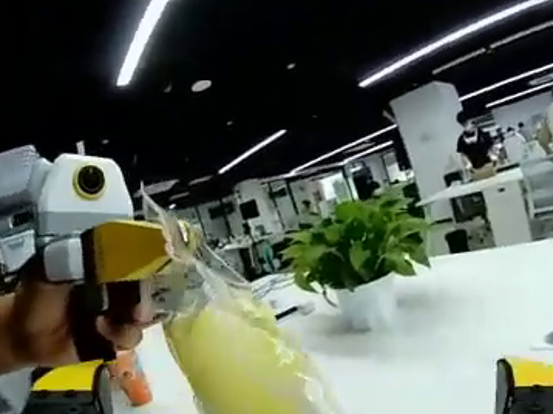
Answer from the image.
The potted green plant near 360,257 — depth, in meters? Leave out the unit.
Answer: 0.64
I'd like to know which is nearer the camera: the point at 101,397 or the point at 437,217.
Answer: point at 101,397
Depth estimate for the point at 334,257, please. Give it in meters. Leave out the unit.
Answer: 0.71
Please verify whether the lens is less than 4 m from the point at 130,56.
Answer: Yes
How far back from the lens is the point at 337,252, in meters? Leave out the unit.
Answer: 0.70
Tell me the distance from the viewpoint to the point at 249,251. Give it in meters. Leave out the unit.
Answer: 5.52
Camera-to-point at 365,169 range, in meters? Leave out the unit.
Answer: 5.70
